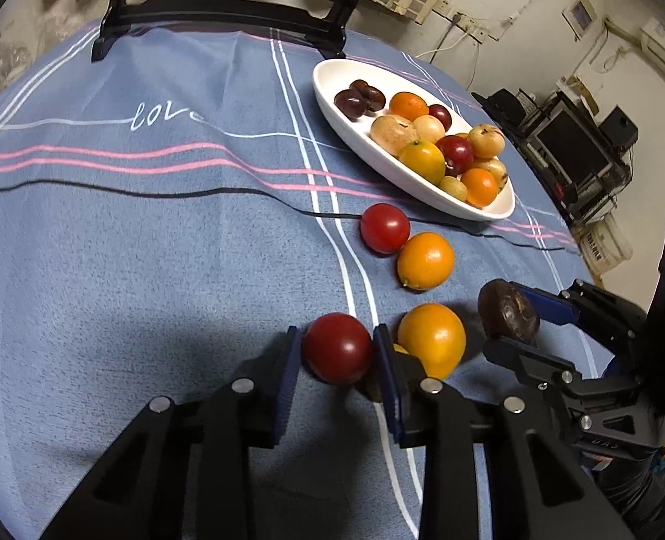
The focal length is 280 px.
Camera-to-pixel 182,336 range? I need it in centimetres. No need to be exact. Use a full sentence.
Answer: The camera is separated from pixel 182,336 by 11 centimetres.
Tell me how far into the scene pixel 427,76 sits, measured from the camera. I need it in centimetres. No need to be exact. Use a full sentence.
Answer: Pixel 427,76 appears at a camera distance of 45 centimetres.
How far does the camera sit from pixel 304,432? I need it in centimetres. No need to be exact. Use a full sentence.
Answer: The depth of pixel 304,432 is 11 centimetres.
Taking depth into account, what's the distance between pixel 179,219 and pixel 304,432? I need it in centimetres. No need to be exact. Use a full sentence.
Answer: Pixel 304,432 lies at a distance from pixel 179,219 of about 12 centimetres.
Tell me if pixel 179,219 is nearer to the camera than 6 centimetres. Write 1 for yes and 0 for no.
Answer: 0
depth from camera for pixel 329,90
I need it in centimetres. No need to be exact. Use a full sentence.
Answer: The camera sees pixel 329,90 at a depth of 23 centimetres.
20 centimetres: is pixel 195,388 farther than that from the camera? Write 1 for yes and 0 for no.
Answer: 0
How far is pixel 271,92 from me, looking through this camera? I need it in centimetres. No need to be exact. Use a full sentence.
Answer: Pixel 271,92 lies at roughly 22 centimetres from the camera.
